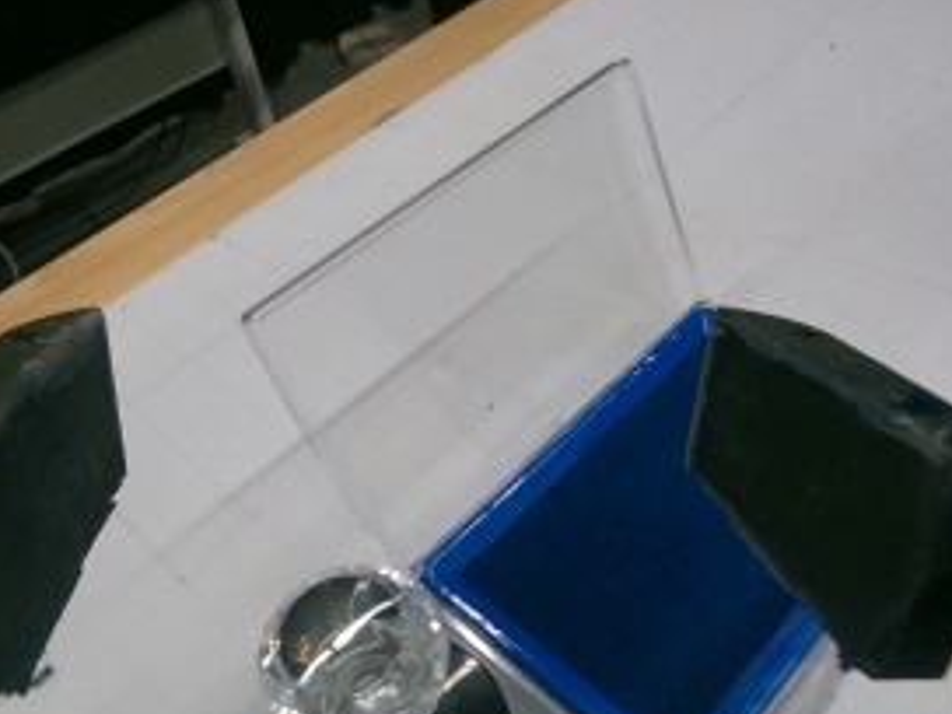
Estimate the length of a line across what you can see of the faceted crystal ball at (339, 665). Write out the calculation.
Real size ≈ 3.2 cm
Edge pixels: (260, 665), (446, 665)
Apparent size = 446 - 260 = 186 px
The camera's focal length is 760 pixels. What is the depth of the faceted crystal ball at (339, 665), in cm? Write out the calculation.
Distance from the camera = focal length × real size / apparent size = 760 × 3.2 / 186 = 13.1 cm
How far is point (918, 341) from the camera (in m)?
0.24
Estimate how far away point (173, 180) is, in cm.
181.6
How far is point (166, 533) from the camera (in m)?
0.25
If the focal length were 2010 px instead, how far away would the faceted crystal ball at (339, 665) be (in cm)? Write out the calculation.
Distance from the camera = focal length × real size / apparent size = 2010 × 3.2 / 186 = 34.6 cm
